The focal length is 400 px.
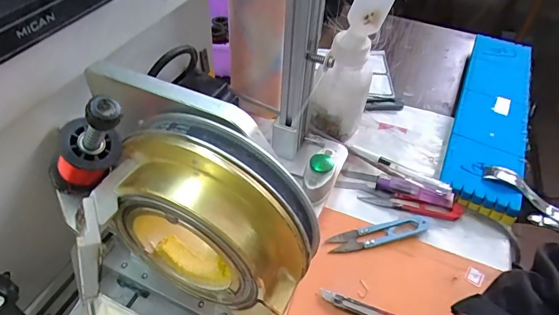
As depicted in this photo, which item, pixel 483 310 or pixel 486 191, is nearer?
pixel 483 310

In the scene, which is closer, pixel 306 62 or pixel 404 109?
pixel 306 62

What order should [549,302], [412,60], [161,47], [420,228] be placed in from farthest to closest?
1. [412,60]
2. [420,228]
3. [161,47]
4. [549,302]

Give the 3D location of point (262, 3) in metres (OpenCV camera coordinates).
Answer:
(-0.016, -0.148, 0.382)

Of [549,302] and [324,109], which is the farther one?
[324,109]

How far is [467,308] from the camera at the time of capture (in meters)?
0.254

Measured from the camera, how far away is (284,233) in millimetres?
189

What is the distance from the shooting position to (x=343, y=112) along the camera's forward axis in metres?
0.444

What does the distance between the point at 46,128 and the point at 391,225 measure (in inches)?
12.09

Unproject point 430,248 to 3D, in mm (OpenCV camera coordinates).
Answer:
(145, 88, 384)

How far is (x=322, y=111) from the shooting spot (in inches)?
17.89

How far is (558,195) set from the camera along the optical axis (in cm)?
122.8

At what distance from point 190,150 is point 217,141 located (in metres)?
0.013

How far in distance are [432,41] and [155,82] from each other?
0.570 m

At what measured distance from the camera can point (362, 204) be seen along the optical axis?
41.9 centimetres

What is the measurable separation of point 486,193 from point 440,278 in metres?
0.107

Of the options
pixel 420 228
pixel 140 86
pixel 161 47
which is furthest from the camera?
pixel 420 228

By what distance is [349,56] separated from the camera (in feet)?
1.346

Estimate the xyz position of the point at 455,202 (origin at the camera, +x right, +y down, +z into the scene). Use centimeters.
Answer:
(18.6, 4.7, 42.0)

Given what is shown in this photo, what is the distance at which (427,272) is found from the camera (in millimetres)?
369

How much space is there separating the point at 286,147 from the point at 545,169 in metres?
1.143

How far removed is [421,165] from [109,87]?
359mm

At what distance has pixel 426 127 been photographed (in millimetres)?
508
